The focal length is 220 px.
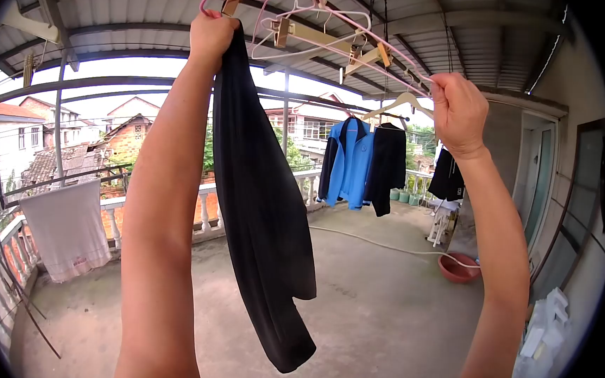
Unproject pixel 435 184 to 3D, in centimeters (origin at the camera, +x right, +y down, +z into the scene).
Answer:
(147.9, -4.4, 207.3)

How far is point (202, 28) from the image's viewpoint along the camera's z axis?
0.204 m

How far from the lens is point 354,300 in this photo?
195.3 cm

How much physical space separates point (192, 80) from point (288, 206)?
20.1 centimetres

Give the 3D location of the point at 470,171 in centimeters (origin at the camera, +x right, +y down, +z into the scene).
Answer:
(21.7, -2.1, 21.6)

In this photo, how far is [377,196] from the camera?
1.918 metres

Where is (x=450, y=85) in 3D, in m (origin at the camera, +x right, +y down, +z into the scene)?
(0.165, -0.111, 0.176)

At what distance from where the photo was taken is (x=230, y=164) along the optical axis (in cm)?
27.6

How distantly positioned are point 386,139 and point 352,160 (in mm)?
542

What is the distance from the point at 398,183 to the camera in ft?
6.791

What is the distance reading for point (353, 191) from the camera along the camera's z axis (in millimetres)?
1852

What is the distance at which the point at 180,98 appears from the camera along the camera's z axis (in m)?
0.190

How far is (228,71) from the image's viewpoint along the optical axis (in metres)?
0.251

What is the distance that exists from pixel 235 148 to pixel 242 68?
0.375 ft

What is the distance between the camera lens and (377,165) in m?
1.899
